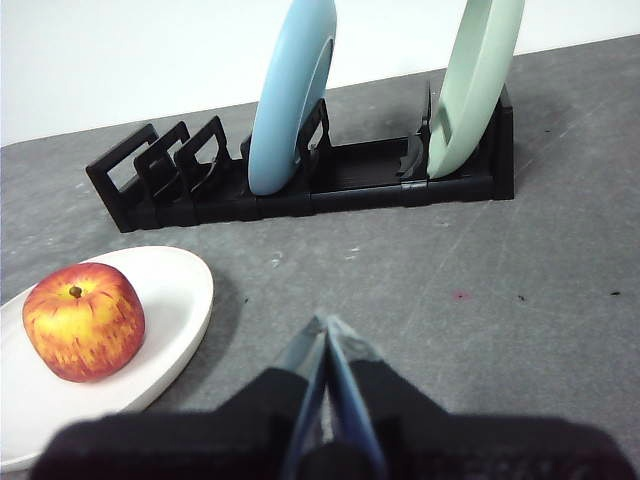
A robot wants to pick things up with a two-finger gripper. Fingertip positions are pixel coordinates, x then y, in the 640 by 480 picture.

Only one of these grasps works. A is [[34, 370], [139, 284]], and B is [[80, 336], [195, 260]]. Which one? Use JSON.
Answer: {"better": "A", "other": "finger_hits_object"}

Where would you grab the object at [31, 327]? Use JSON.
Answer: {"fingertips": [[23, 366], [151, 284]]}

